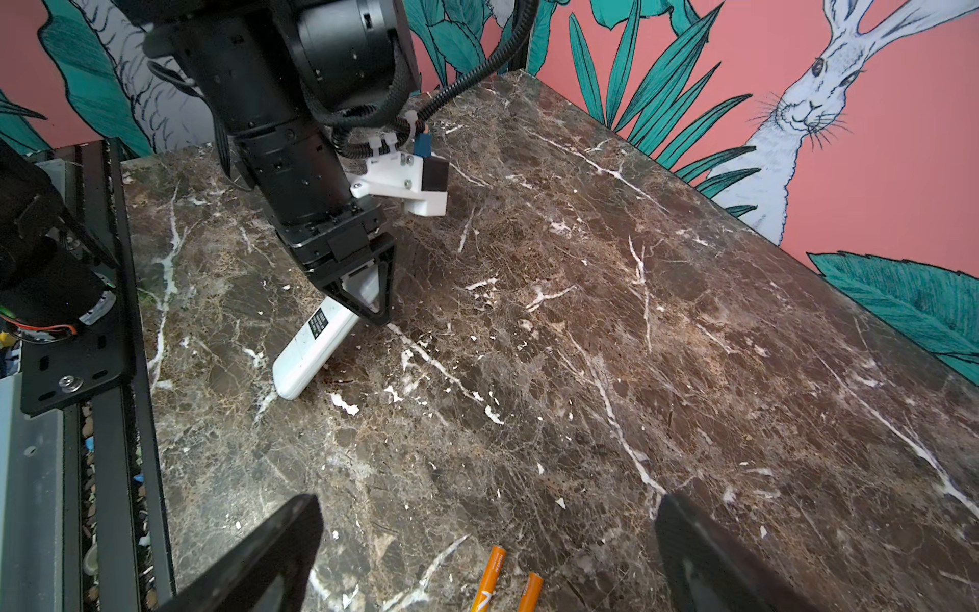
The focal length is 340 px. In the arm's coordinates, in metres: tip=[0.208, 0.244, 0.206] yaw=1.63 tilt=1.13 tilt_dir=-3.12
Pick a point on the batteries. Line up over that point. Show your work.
Batteries: at (490, 578)
Where the gripper would land: (460, 569)
Offset right in the image ≈ 0.022 m
Offset up in the image ≈ -0.004 m
Image right, in the arm's axes = (cos(yaw), sin(yaw)) = (cos(1.63), sin(1.63)) = (-0.059, 0.998)
Image up, in the arm's axes = (-sin(yaw), cos(yaw)) = (-0.998, -0.059)
Move = offset right × image right + offset up × image up = 0.022 × (-0.059, 0.998) + (-0.004) × (-0.998, -0.059) = (0.003, 0.022) m
Target = tip + move = (0.208, 0.244) + (0.003, 0.022) = (0.211, 0.266) m
Distance to move = √(0.003² + 0.022²) = 0.022 m
Already lined up (within 0.02 m)? 0.022 ≥ 0.02, so no
